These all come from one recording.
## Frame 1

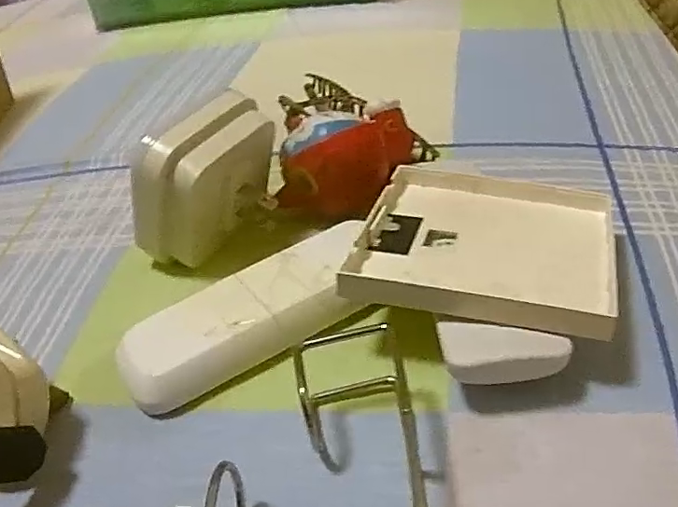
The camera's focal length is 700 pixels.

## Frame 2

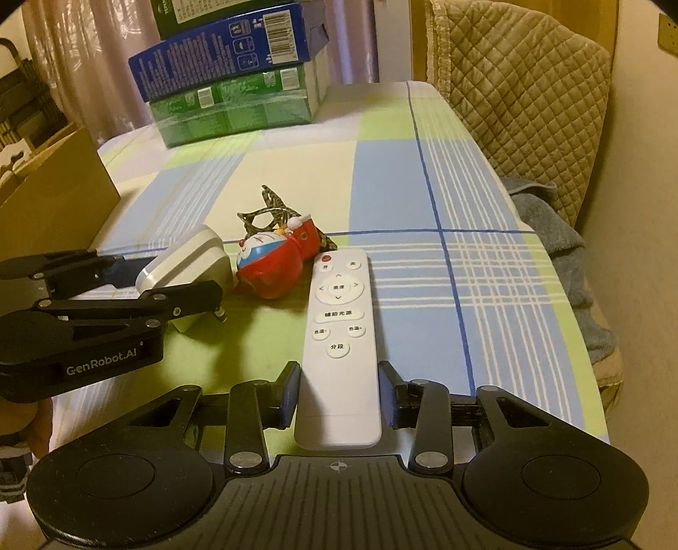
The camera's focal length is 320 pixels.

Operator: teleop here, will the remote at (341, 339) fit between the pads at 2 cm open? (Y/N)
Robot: N
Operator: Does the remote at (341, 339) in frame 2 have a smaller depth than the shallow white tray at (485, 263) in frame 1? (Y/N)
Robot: Y
